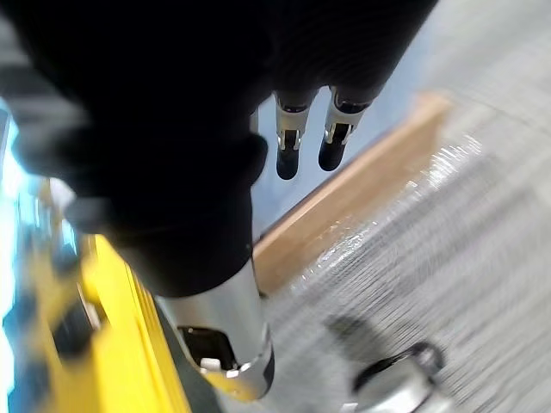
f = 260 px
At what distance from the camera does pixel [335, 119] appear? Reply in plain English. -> The image puts pixel [335, 119] at a depth of 13.3 cm.
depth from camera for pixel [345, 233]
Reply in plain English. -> From the viewpoint of this photo, pixel [345, 233] is 59.8 cm away.
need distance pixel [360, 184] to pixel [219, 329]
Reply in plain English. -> The segment joining pixel [360, 184] and pixel [219, 329] has a length of 46.0 cm.
